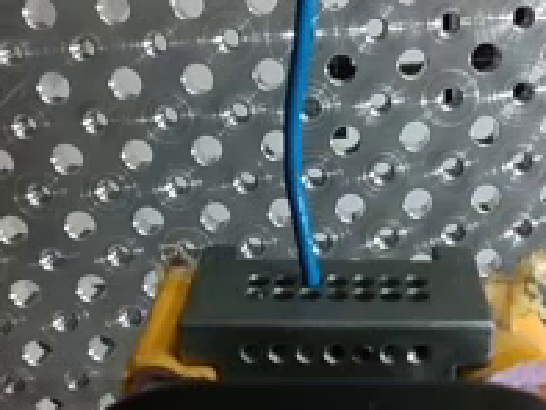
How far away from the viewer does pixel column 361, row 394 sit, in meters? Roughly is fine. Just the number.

0.09

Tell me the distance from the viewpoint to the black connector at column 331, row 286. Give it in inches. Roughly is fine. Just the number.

5

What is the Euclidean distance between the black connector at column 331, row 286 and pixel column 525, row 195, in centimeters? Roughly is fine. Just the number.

13

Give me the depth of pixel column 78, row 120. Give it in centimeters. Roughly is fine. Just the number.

25

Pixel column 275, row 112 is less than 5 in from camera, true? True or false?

false

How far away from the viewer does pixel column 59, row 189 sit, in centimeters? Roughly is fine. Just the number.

25

